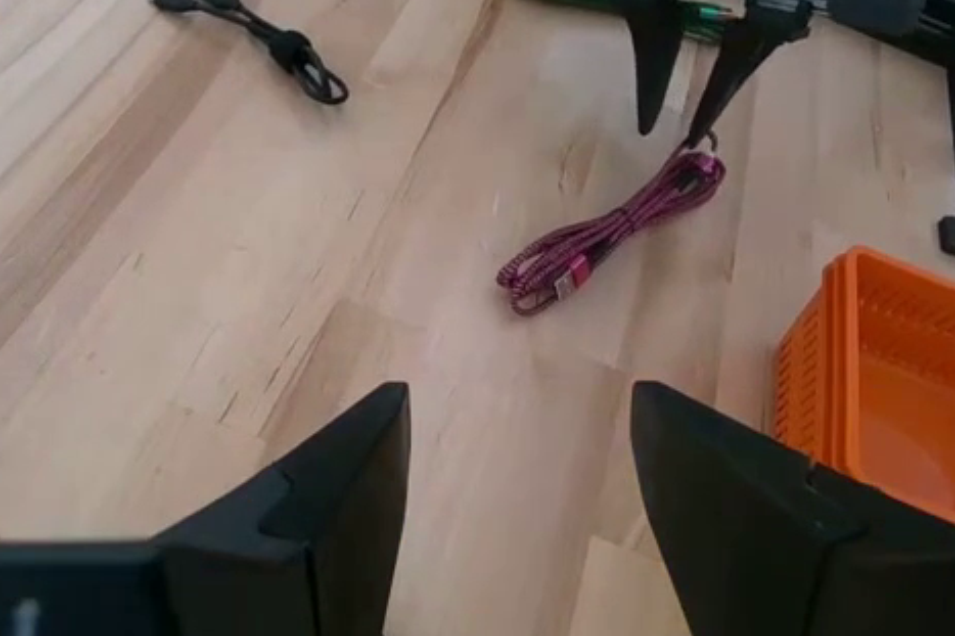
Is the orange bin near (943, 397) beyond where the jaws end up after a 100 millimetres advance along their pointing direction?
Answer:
Yep.
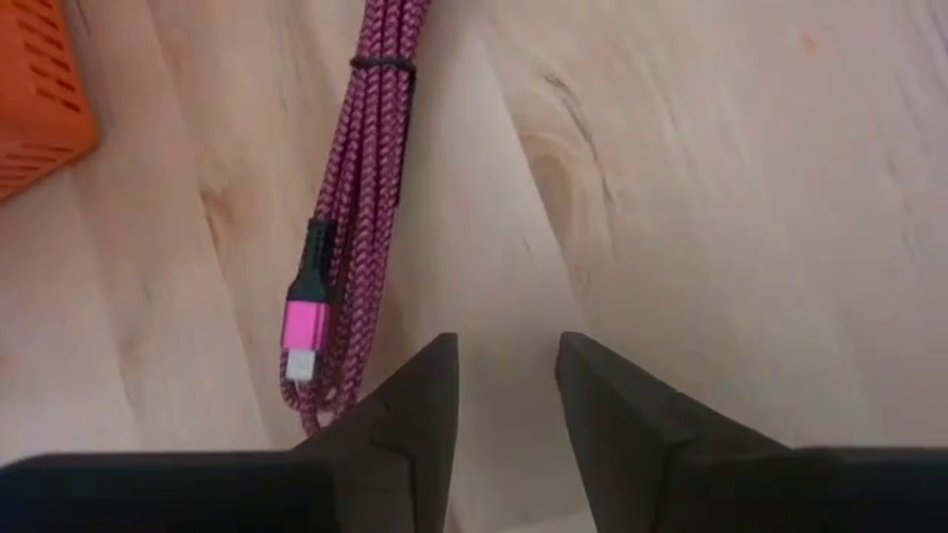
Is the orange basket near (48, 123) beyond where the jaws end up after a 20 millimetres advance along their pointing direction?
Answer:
Yep.
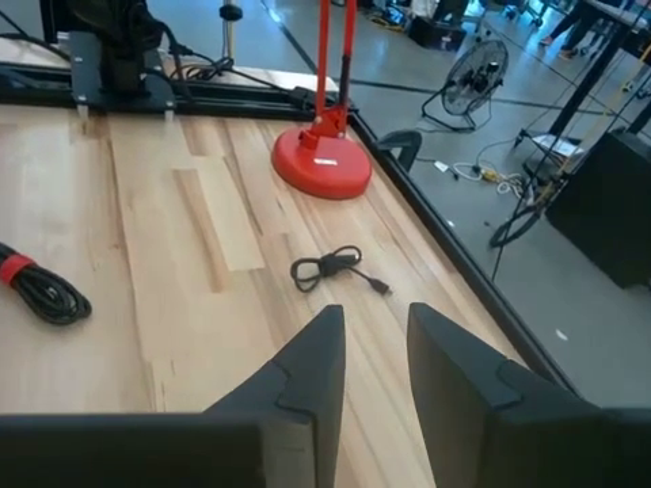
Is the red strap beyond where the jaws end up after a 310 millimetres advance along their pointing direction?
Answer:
Nope.
